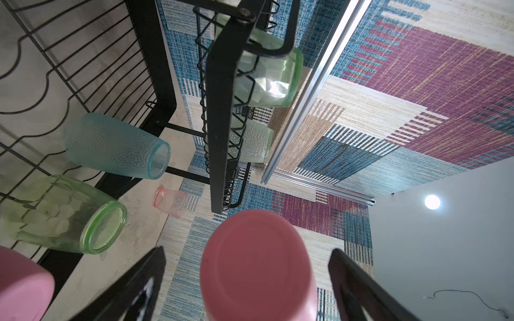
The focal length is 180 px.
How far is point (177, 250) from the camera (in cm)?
75.3
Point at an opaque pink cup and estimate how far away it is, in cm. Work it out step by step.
Location: (257, 280)
Endpoints: (200, 265), (310, 265)
Size in pixels = 310 - 200 = 110 px
True size ≈ 5.9 cm
Depth = focal length × true size / size in pixels = 180 × 5.9 / 110 = 9.7 cm
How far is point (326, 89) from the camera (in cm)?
48.0
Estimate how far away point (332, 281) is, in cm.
9.7
